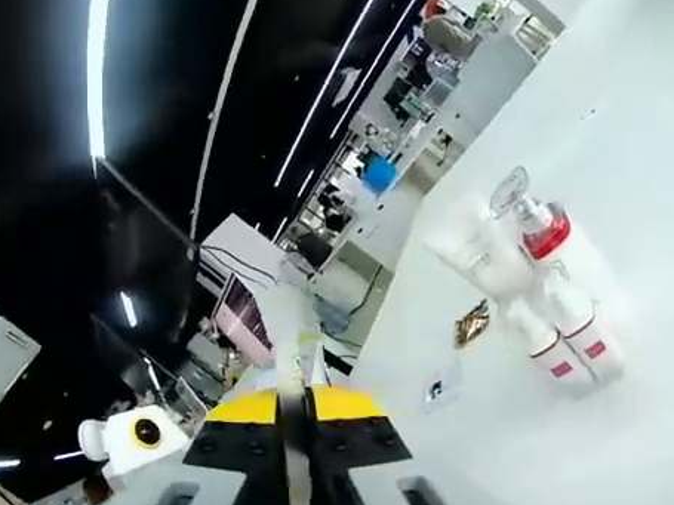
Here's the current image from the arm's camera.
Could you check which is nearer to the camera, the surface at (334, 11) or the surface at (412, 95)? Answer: surface at (334, 11)
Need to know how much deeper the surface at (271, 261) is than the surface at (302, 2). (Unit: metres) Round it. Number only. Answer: 1.7
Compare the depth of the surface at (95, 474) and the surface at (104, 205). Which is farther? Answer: surface at (95, 474)
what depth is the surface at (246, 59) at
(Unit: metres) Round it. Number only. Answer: 2.7
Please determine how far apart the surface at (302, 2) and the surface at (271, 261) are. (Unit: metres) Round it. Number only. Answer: 3.3
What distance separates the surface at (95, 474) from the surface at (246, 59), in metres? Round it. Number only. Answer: 6.5
